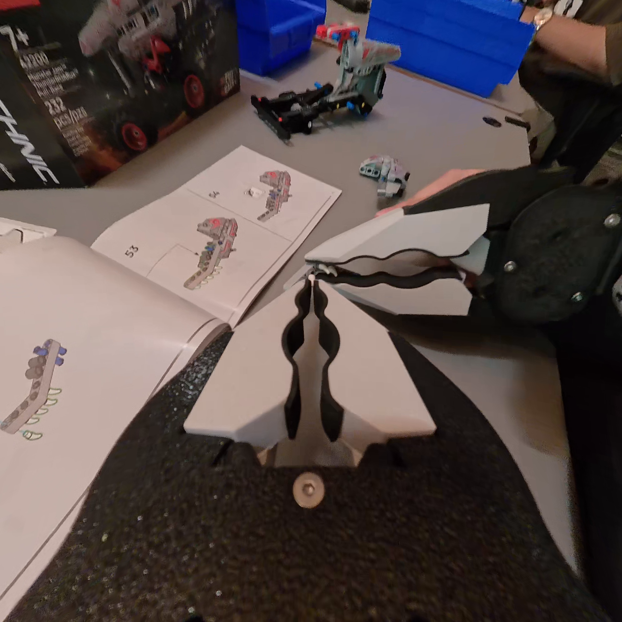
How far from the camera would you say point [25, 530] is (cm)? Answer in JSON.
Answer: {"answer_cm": 11.5}
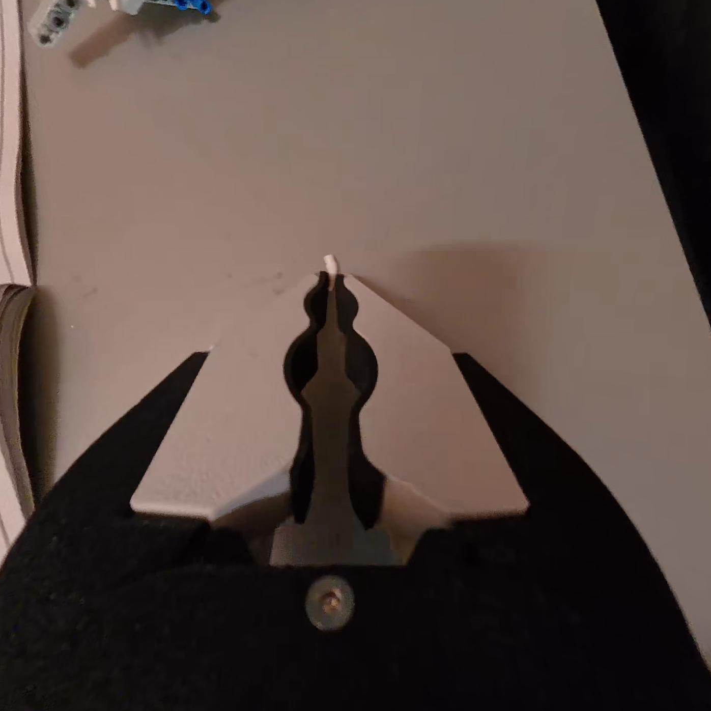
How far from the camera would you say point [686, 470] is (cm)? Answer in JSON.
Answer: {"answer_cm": 15.8}
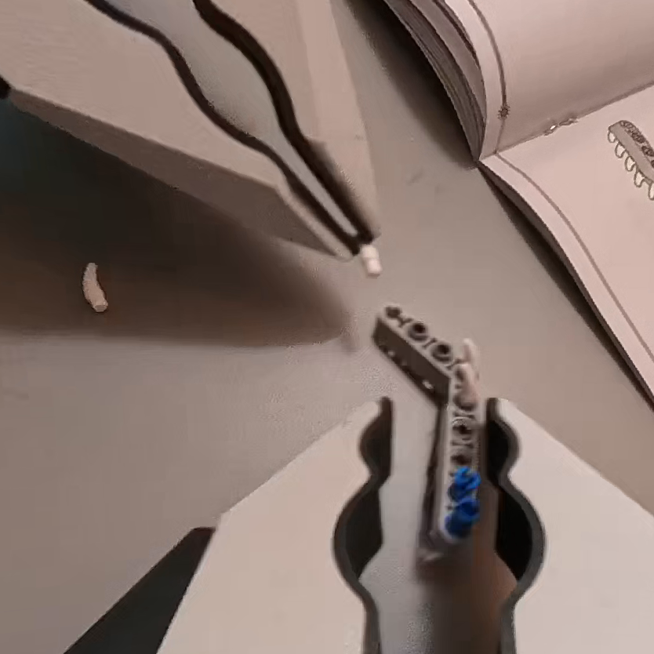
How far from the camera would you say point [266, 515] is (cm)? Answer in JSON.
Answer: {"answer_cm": 9.6}
